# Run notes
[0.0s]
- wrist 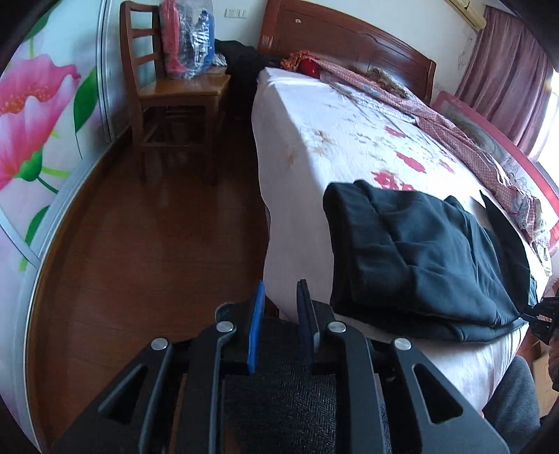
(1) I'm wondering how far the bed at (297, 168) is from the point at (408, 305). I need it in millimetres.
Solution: Approximately 250 millimeters
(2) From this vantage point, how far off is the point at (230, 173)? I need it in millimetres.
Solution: Approximately 1024 millimeters
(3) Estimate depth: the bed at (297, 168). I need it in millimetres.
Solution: Approximately 320 millimeters
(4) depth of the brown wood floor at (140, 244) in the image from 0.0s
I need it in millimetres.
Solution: Approximately 682 millimeters
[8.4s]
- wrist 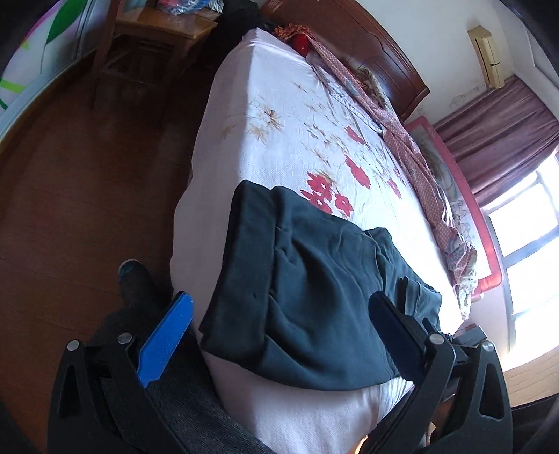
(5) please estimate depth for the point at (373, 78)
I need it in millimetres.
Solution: Approximately 1140 millimeters
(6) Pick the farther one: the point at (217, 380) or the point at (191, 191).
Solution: The point at (191, 191)
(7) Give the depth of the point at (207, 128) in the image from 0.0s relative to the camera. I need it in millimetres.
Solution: Approximately 675 millimeters
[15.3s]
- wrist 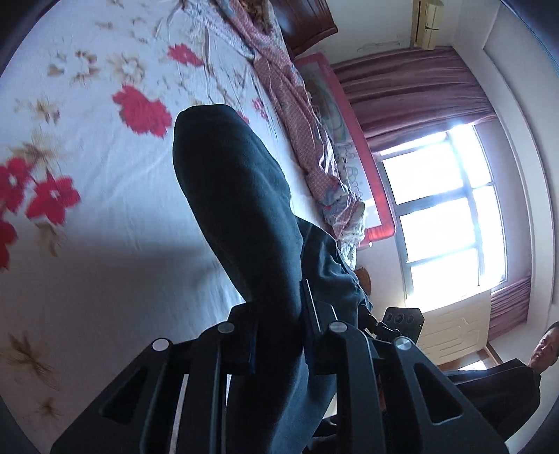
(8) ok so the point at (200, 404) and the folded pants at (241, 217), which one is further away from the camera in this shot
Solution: The folded pants at (241, 217)
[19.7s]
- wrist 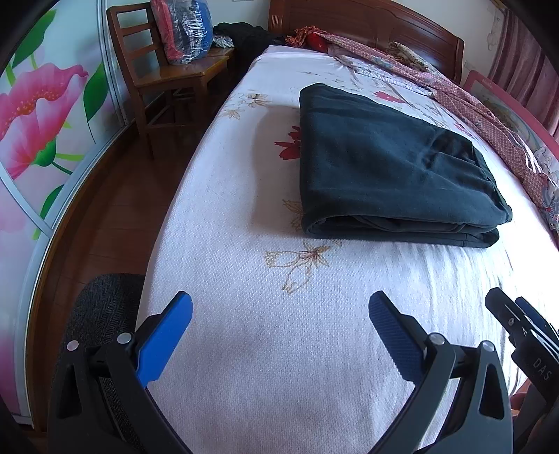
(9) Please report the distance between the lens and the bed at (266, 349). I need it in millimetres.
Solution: Approximately 126 millimeters
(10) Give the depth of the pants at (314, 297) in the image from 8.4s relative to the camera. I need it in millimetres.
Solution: Approximately 187 millimeters
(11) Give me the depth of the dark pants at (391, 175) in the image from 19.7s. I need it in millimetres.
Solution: Approximately 172 millimeters
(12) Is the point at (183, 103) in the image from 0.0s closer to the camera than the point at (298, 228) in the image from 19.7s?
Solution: No
